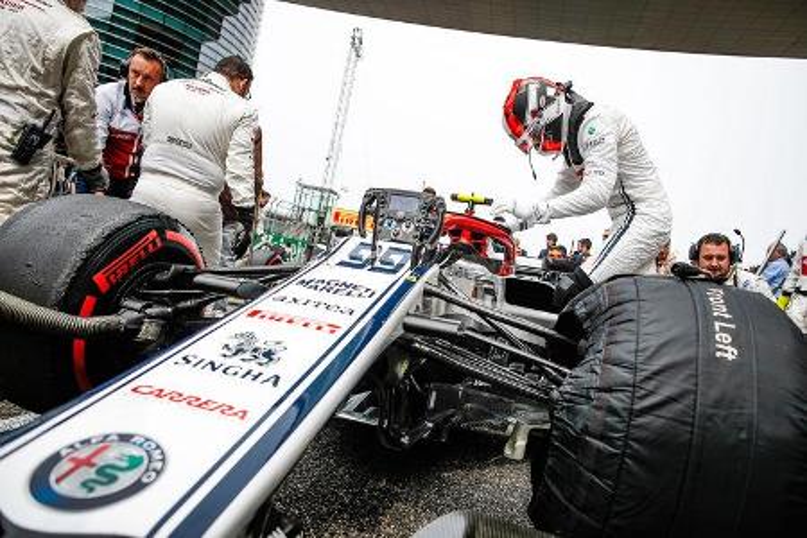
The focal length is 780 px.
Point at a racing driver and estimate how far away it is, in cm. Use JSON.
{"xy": [589, 178], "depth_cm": 281.9}
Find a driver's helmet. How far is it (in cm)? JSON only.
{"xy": [535, 115], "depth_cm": 315.5}
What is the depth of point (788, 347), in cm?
169.2
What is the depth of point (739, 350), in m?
1.680
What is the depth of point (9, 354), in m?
1.974
